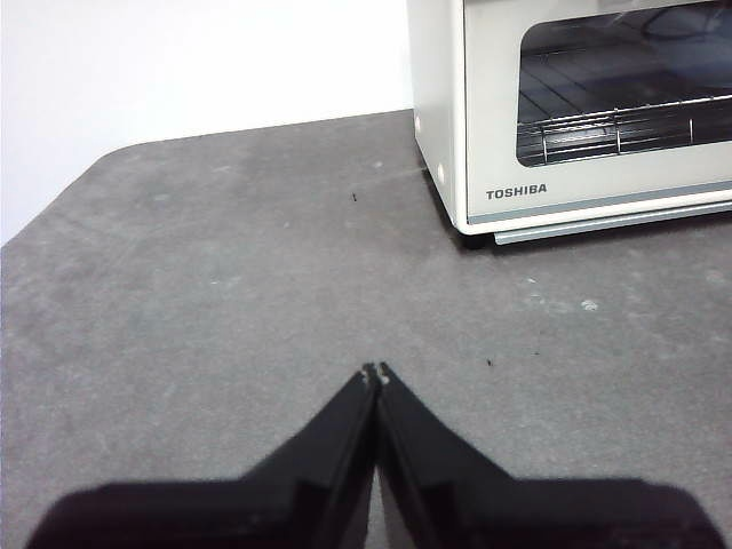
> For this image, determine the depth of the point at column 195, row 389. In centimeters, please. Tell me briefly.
Roughly 31.1 cm.
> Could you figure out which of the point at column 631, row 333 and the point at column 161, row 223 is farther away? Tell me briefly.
The point at column 161, row 223.
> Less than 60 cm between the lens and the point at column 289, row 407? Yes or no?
Yes.
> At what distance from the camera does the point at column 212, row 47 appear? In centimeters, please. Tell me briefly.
Looks like 68.1 cm.
